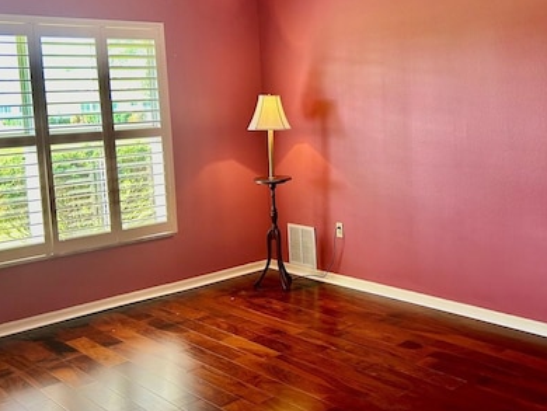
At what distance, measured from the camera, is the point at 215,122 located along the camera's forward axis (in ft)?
16.6

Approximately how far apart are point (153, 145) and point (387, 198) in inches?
69.7

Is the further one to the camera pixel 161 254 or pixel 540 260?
pixel 161 254

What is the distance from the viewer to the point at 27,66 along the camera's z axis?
4099mm

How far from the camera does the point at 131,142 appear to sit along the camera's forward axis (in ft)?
15.1

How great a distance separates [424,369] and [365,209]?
160 cm

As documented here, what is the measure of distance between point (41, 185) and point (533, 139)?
3.12 meters

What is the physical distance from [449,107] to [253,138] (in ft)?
6.23

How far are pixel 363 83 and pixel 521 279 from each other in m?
1.75

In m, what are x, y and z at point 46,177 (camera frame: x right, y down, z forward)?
(-1.47, -0.19, 4.25)

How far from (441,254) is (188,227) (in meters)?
1.98

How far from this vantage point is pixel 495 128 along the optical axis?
368 cm

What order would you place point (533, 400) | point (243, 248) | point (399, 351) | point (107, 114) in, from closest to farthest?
point (533, 400) < point (399, 351) < point (107, 114) < point (243, 248)

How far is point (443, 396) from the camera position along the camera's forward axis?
2961 millimetres

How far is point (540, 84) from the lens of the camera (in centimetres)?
341

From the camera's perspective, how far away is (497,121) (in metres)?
3.67

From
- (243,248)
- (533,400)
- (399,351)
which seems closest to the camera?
(533,400)

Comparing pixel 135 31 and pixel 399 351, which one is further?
pixel 135 31

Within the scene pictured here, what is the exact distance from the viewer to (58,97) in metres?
4.24

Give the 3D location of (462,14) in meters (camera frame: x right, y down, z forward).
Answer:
(1.17, -1.19, 3.75)

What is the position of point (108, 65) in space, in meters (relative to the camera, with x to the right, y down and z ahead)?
(-1.14, -0.98, 4.44)

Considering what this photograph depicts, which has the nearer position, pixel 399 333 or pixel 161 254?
pixel 399 333

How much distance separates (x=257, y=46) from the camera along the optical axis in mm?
5227
